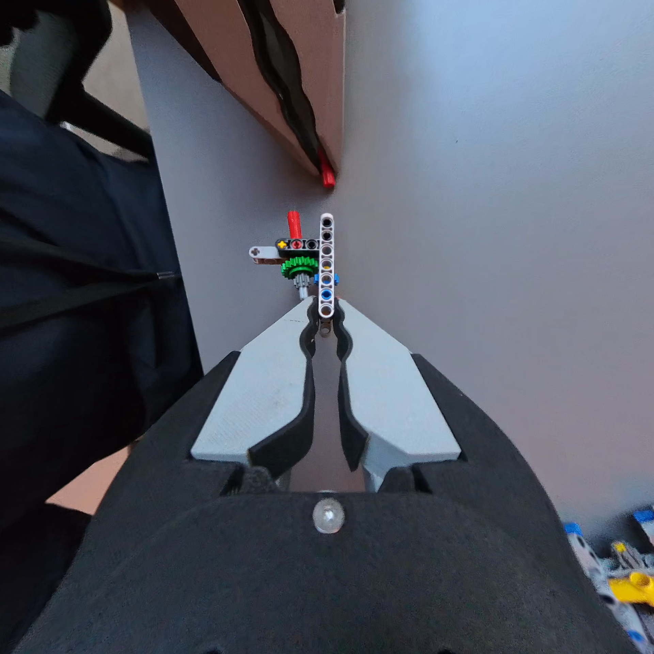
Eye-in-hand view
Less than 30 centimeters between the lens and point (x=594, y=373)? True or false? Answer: True
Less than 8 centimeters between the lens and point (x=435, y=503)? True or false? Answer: True
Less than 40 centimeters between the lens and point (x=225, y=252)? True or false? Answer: True
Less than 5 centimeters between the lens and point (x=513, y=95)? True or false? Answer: False
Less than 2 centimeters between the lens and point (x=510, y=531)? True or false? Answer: False
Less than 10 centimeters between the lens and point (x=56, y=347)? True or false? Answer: False
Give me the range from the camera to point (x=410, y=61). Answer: Roughly 14.0 centimeters
